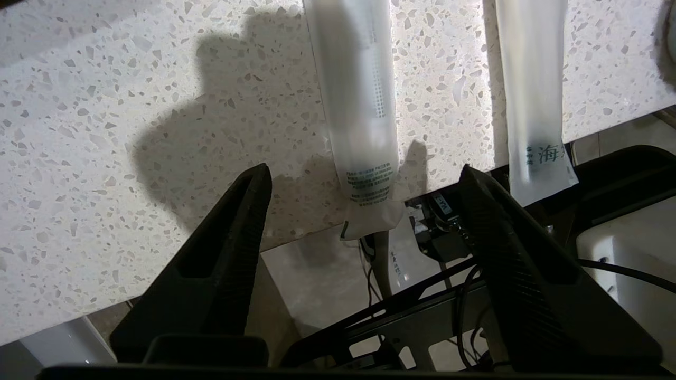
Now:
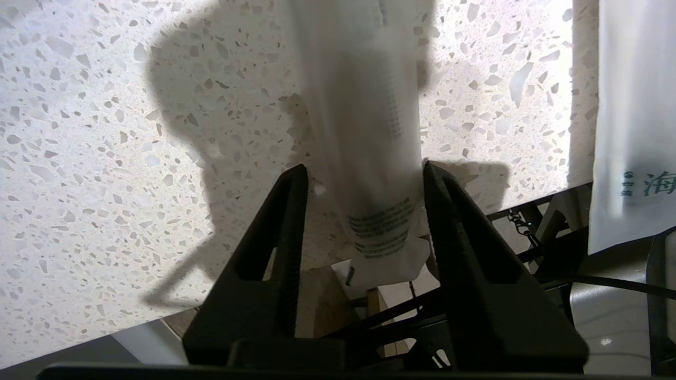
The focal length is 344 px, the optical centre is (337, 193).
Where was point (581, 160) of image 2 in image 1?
[501, 146]
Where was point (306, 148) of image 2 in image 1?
[313, 128]
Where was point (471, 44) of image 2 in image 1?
[427, 61]
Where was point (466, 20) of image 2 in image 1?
[423, 46]
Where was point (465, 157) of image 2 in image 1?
[425, 140]
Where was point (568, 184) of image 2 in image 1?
[495, 164]
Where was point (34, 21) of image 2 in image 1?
[127, 24]
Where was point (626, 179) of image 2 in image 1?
[528, 152]
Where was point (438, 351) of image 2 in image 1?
[403, 349]
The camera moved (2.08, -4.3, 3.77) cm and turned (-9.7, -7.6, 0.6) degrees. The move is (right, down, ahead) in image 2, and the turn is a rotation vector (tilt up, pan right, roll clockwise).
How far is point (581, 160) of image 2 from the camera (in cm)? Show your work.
Match in image 1: (501, 146)
Lens distortion: small
Without the rotation = (501, 146) rotated by (9.7, 7.6, -0.6) degrees = (569, 76)
Parallax in y = 76 − 160 = -84 px
Pixels from centre = 76 − 193 = -117 px
Depth = (focal length × move down − pixels from centre × move ahead) ÷ parallax = (344 × (-4.3) − (-117) × 3.77) ÷ (-84) = (-1479.2 − (-441.09)) ÷ (-84) = -1038.11 ÷ (-84) = 12.4 cm
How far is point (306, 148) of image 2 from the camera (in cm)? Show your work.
Match in image 1: (313, 128)
Lens distortion: small
Without the rotation = (313, 128) rotated by (9.7, 7.6, -0.6) degrees = (358, 65)
Parallax in y = 65 − 148 = -83 px
Pixels from centre = 65 − 193 = -128 px
Depth = (focal length × move down − pixels from centre × move ahead) ÷ parallax = (344 × (-4.3) − (-128) × 3.77) ÷ (-83) = (-1479.2 − (-482.56)) ÷ (-83) = -996.64 ÷ (-83) = 12.0 cm
